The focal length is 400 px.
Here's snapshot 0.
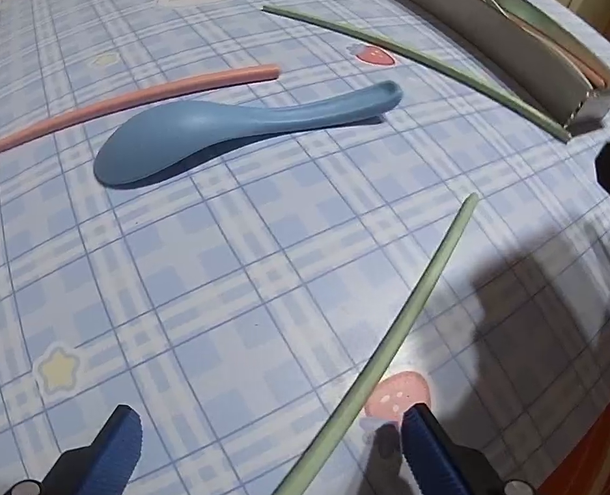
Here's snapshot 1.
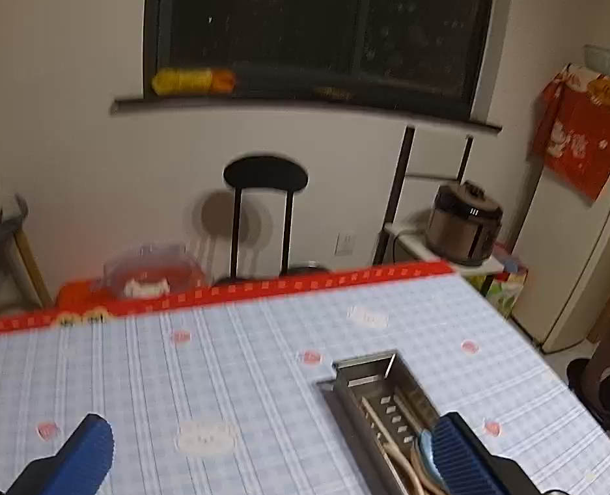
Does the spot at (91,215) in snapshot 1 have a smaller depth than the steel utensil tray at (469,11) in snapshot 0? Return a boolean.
false
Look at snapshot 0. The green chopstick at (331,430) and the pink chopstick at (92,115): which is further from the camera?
the pink chopstick
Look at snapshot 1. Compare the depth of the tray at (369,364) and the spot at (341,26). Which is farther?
the spot at (341,26)
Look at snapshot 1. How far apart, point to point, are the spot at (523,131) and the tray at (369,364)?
1790 millimeters
